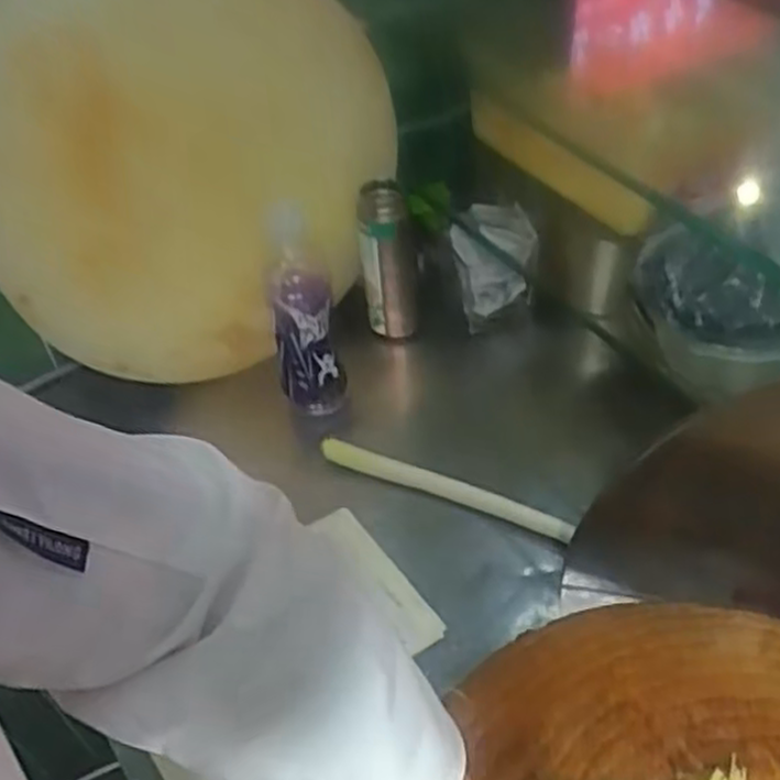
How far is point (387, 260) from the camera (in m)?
0.932
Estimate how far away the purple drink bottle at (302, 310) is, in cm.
87.7
